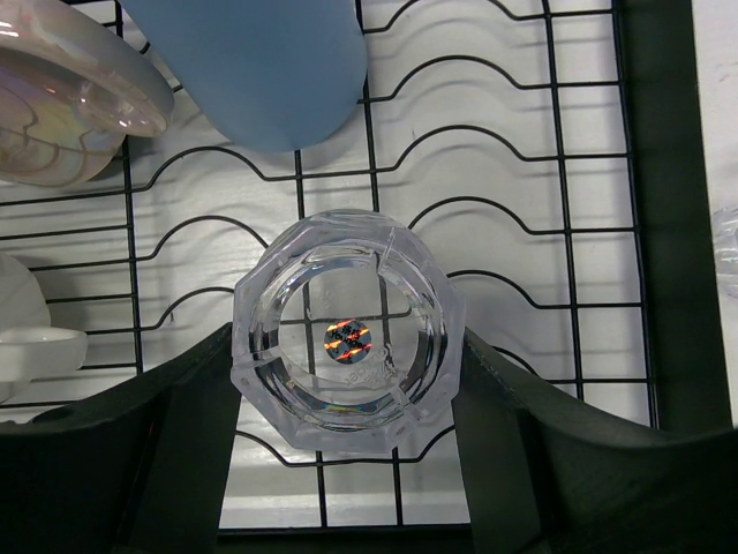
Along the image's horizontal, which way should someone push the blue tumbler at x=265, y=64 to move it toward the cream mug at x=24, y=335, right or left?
left
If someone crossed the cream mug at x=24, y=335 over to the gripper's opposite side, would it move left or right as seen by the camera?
right
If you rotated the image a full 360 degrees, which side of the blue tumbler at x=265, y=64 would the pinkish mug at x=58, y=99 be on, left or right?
left
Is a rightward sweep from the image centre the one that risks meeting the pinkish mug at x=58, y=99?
no
